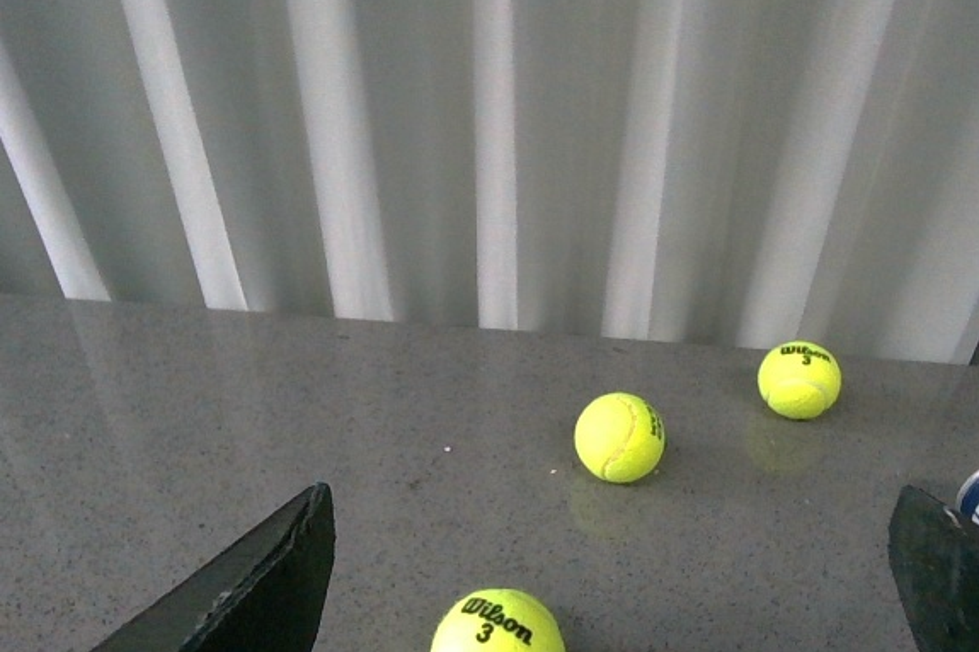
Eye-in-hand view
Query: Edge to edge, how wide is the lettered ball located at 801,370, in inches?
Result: 2.6 inches
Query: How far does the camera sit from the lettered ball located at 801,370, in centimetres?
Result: 57.1 centimetres
